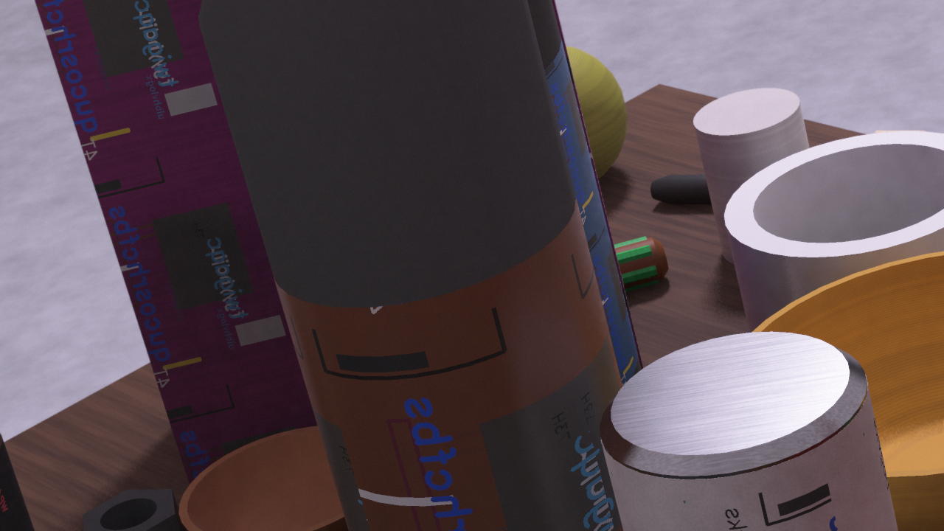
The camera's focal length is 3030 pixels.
Measure how far pixel (56, 375) and pixel (543, 304) are from each other. Give it in inches. Leave out the unit.
Answer: 98.8
Compare the depth of pixel (56, 375) and pixel (202, 318); which is closer to the camera?
Answer: pixel (202, 318)
distance from pixel (608, 285) to pixel (202, 318)? Give it in inches. Leave out the unit.
Answer: 6.3
Which sits closer to the camera, pixel (197, 19) or pixel (543, 304), in this frame?
Answer: pixel (543, 304)
How far does pixel (608, 285) lie from the point of view of this shot? Give it in inches. Leave out the unit.
Answer: 38.6
